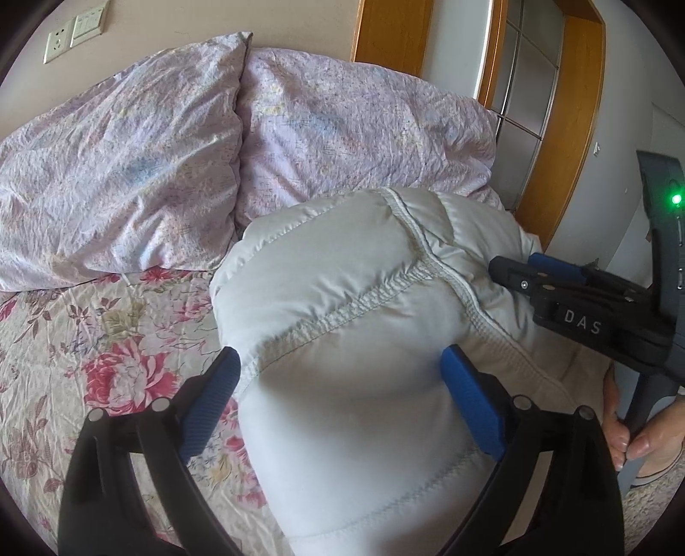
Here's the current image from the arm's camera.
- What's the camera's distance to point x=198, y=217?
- Close to 301 millimeters.
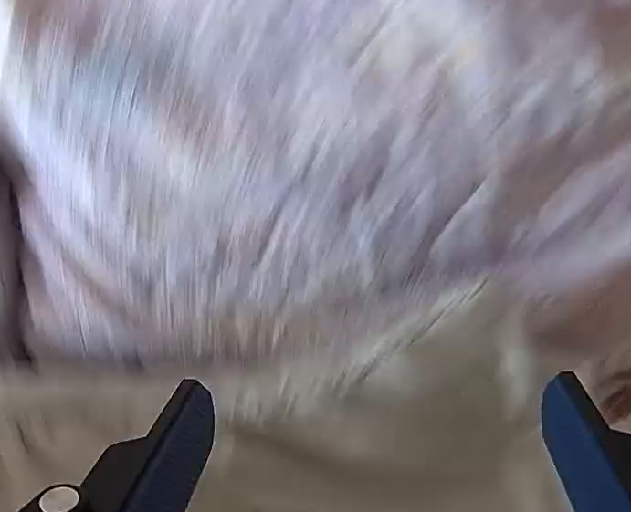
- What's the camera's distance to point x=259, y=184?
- Close to 246 millimeters.
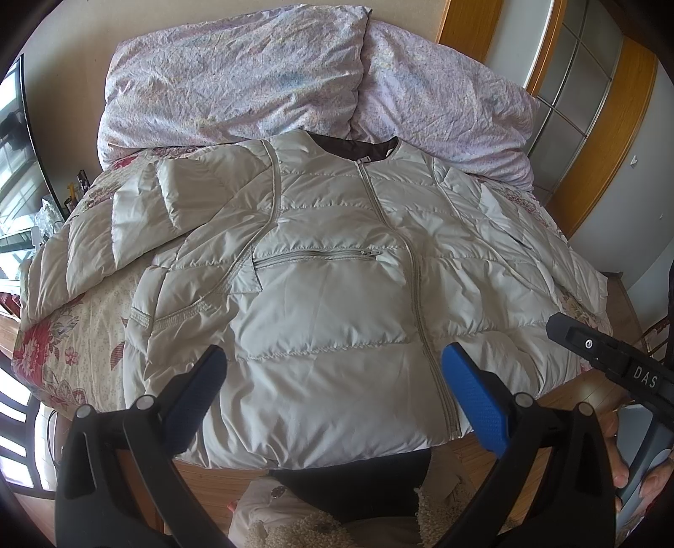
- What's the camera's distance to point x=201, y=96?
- Close to 391 millimeters.
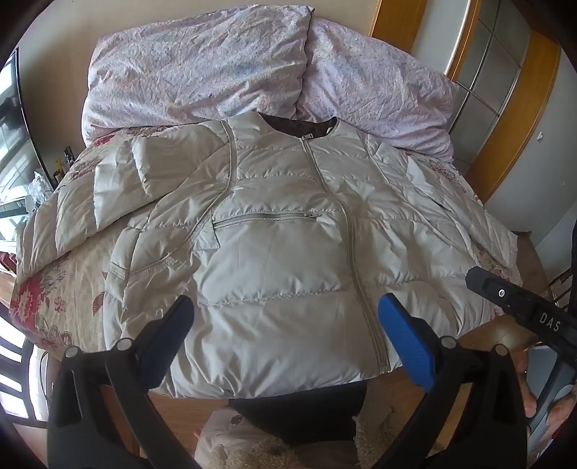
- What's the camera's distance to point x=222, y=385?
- Close to 142 millimeters.
